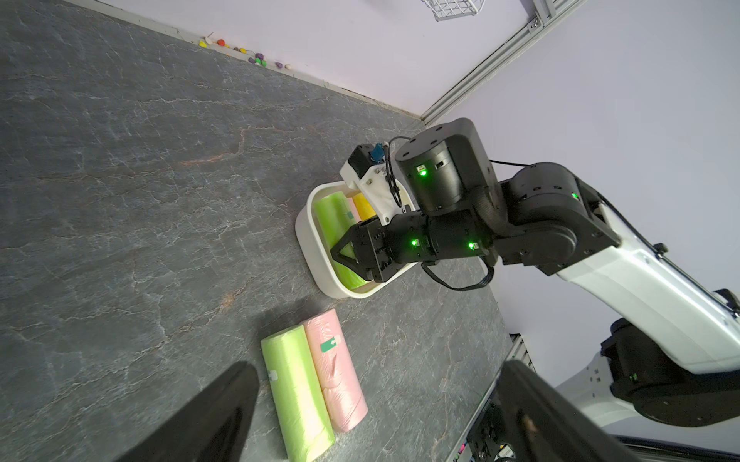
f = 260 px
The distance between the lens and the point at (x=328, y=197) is 35.7 centimetres.
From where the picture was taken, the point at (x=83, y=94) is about 27.9 centimetres away.
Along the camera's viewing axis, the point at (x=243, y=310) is 31.1 centimetres out.
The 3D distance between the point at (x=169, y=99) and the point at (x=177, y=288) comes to 23.3 centimetres.
